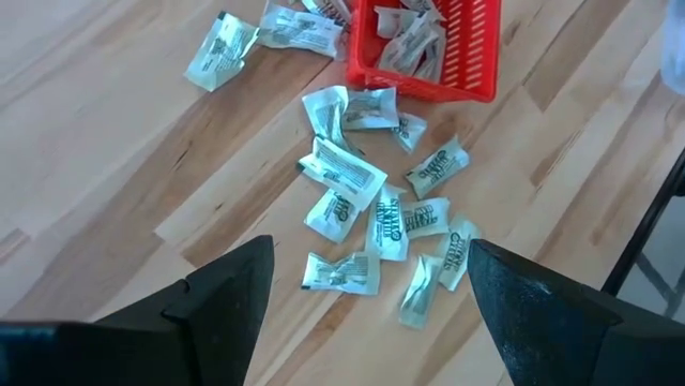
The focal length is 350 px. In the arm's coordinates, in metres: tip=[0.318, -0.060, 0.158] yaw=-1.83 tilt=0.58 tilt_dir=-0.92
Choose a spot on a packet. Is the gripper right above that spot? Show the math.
Packet: at (447, 160)
Going straight down, the gripper lands at: (280, 242)
Offset right in the image ~ 0.144 m
Offset up in the image ~ 0.069 m
Image right, in the arm's axes = (cos(yaw), sin(yaw)) = (cos(-1.83), sin(-1.83)) = (-0.256, -0.967)
Image up, in the arm's axes = (-sin(yaw), cos(yaw)) = (0.967, -0.256)
Move = offset right * image right + offset up * image up = 0.144 * (-0.256, -0.967) + 0.069 * (0.967, -0.256) = (0.030, -0.157) m
New position = tip + move = (0.318, -0.060) + (0.030, -0.157) = (0.348, -0.217) m
Length of the move = sqrt(0.030**2 + (-0.157)**2) = 0.160 m
Lined up (within 0.02 m)? 0.160 >= 0.02, so no
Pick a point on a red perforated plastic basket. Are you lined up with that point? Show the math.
Red perforated plastic basket: at (478, 84)
Going straight down, the gripper lands at: (280, 242)
Offset right in the image ~ 0.141 m
Offset up in the image ~ 0.120 m
Image right, in the arm's axes = (cos(yaw), sin(yaw)) = (cos(-1.83), sin(-1.83)) = (-0.256, -0.967)
Image up, in the arm's axes = (-sin(yaw), cos(yaw)) = (0.967, -0.256)
Move = offset right * image right + offset up * image up = 0.141 * (-0.256, -0.967) + 0.120 * (0.967, -0.256) = (0.080, -0.167) m
New position = tip + move = (0.318, -0.060) + (0.080, -0.167) = (0.398, -0.227) m
Length of the move = sqrt(0.080**2 + (-0.167)**2) = 0.185 m
Lined up (within 0.02 m)? 0.185 >= 0.02, so no
